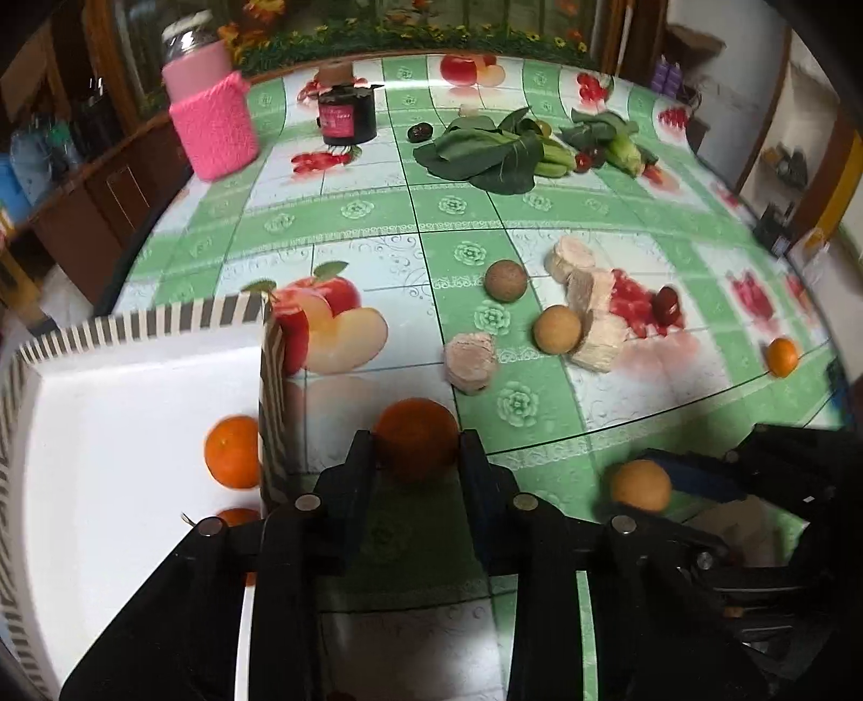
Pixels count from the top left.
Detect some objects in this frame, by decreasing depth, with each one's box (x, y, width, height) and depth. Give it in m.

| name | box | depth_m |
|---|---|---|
| black jar | [318, 84, 63, 62] | 0.251 |
| green leafy vegetable | [469, 132, 75, 63] | 0.232 |
| beige cylindrical chunk | [545, 235, 50, 49] | 0.171 |
| round brown ball | [484, 259, 45, 44] | 0.160 |
| beige cylindrical chunk | [567, 268, 47, 51] | 0.153 |
| round brown ball | [533, 305, 49, 50] | 0.144 |
| beige cylindrical chunk | [444, 333, 54, 62] | 0.135 |
| beige cylindrical chunk | [569, 310, 59, 63] | 0.133 |

